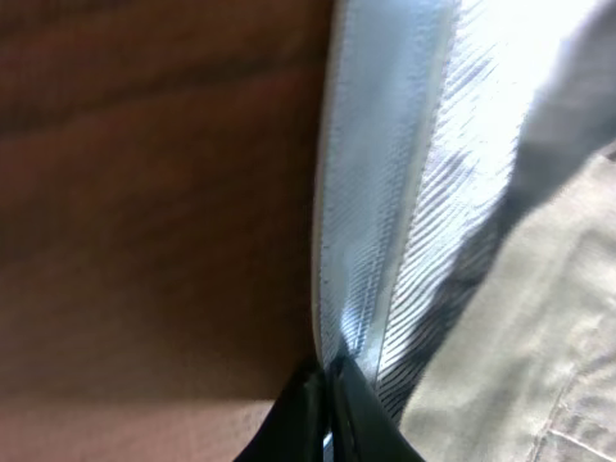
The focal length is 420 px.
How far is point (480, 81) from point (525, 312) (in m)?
0.06

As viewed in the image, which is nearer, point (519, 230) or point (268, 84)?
point (268, 84)

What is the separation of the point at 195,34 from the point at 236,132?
0.02 metres

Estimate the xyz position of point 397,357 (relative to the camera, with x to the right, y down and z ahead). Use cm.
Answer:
(2.2, 3.1, 10.3)

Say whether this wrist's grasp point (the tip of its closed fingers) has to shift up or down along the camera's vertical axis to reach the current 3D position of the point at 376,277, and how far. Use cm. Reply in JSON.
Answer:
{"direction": "up", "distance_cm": 2.3}

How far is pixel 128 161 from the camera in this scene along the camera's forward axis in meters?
0.08

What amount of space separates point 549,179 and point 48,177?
0.357ft

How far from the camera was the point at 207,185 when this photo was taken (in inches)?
3.21

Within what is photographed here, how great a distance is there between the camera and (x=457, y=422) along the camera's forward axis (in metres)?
0.11

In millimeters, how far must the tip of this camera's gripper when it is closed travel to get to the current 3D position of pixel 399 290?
27

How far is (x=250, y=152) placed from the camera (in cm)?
8.1

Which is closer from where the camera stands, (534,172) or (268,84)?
(268,84)

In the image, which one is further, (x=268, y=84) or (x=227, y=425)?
(x=227, y=425)

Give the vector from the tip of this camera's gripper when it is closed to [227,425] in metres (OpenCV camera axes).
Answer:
(-0.022, 0.012, 0.003)

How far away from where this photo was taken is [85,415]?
9.3 centimetres

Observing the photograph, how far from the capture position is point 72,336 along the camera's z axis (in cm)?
8.7

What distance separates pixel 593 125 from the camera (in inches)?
3.77

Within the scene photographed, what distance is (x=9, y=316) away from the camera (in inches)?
3.32

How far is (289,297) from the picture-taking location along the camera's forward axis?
91 millimetres

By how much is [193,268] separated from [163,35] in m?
0.04

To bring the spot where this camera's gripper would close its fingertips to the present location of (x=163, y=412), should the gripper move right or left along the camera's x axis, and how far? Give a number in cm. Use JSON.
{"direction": "left", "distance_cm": 3.6}

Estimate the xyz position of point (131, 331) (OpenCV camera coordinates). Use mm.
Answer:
(-37, 21, 88)

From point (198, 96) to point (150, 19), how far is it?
1.4cm

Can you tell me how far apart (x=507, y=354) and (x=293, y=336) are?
2.30 inches

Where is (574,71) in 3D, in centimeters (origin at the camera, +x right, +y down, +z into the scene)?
(6.0, -3.6, 9.1)
